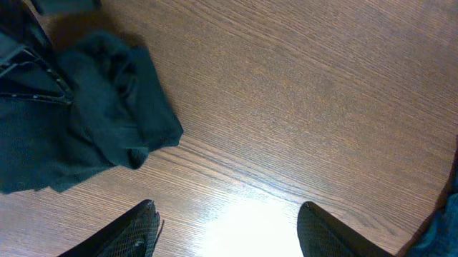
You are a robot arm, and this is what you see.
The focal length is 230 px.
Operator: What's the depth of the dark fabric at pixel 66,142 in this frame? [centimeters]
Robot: 24 centimetres
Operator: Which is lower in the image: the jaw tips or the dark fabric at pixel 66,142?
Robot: the jaw tips
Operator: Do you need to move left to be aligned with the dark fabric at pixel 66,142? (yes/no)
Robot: yes
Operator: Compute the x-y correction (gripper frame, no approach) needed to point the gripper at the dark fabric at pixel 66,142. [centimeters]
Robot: 17 centimetres to the left, 4 centimetres down
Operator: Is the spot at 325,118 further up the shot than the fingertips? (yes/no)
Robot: yes
